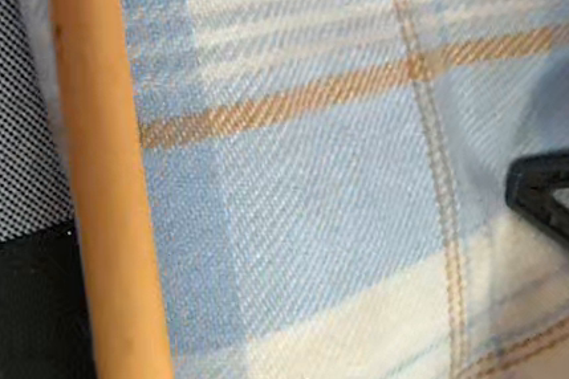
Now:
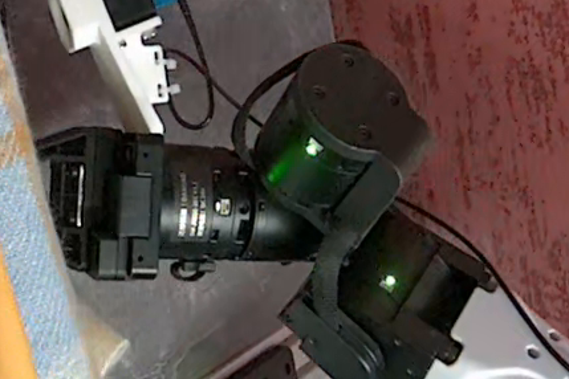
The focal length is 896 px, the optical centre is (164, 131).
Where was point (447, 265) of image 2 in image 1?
moved
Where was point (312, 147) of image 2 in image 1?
moved
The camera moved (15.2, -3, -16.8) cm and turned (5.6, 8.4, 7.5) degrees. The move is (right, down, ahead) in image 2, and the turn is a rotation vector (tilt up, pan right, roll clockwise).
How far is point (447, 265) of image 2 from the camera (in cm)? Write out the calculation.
In image 1: it moved, so can't triangulate
Estimated depth ~ 45.0 cm
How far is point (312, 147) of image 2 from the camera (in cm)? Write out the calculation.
In image 1: it moved, so can't triangulate
Estimated depth ~ 41.1 cm
